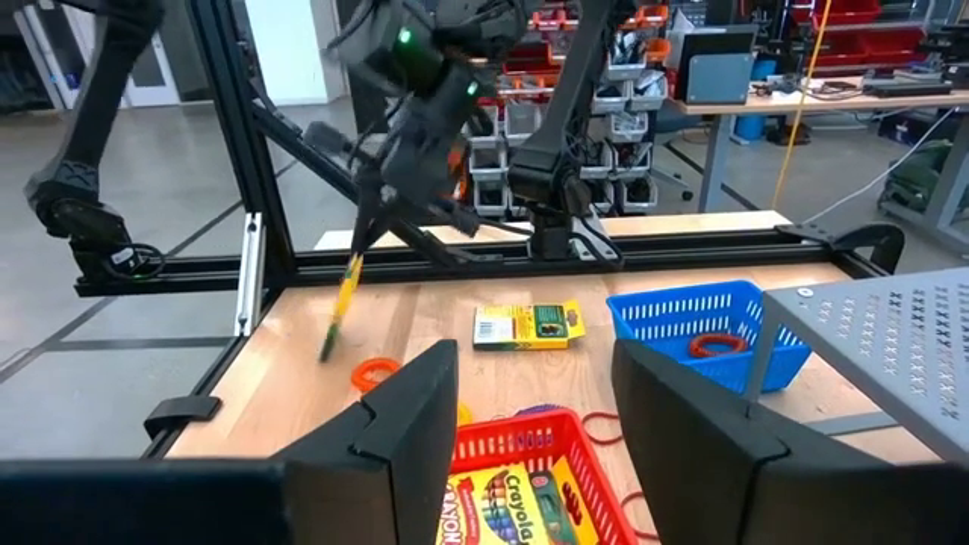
[request] Shift the hand to face the red basket at (536, 438): how much over and up or down?
[reply] 1.0 inches to the right, 7.1 inches down.
[request] How much more forward travel do the fingers need to be level with the blue plastic basket at (660, 317)?
[reply] 14.0 inches.
[request] Advance the TCP 18 inches along its approach direction: would it remain short of the red basket at (536, 438)? (yes/no)
[reply] No.
[request] Left or right of the gripper: the blue plastic basket at (660, 317)?
[reply] Right.
